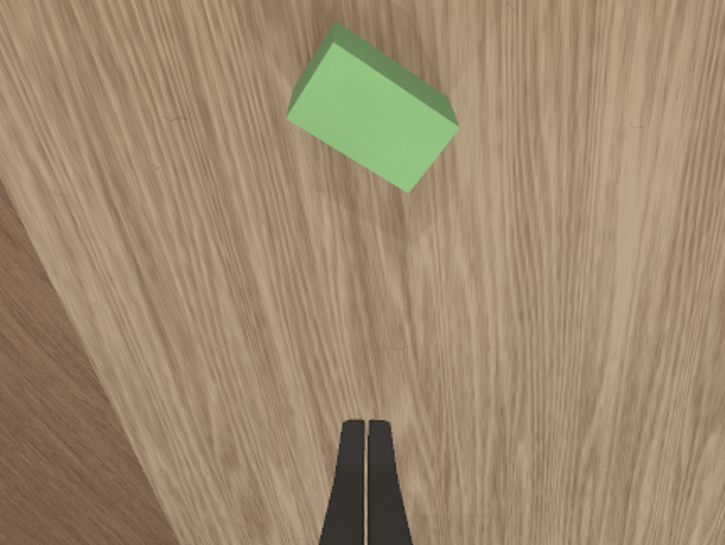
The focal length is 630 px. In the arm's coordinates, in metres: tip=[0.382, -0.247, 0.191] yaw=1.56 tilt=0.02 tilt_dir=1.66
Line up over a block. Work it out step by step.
Block: pixel (371, 108)
Going straight down, the gripper lands at: (359, 175)
Error right in the image ~ 0.005 m
Error up in the image ~ 0.039 m
Image right, in the arm's axes = (cos(yaw), sin(yaw)) = (cos(1.56), sin(1.56)) = (0.011, 1.000)
Image up, in the arm's axes = (-sin(yaw), cos(yaw)) = (-1.000, 0.011)
Move = error right * image right + error up * image up = 0.005 * (0.011, 1.000) + 0.039 * (-1.000, 0.011) = (-0.039, 0.005) m
Goal = tip + move = (0.382, -0.247) + (-0.039, 0.005) = (0.343, -0.242) m
Distance to move = sqrt((-0.039)**2 + 0.005**2) = 0.039 m
Lined up already (within 0.02 m)? 0.039 >= 0.02, so no
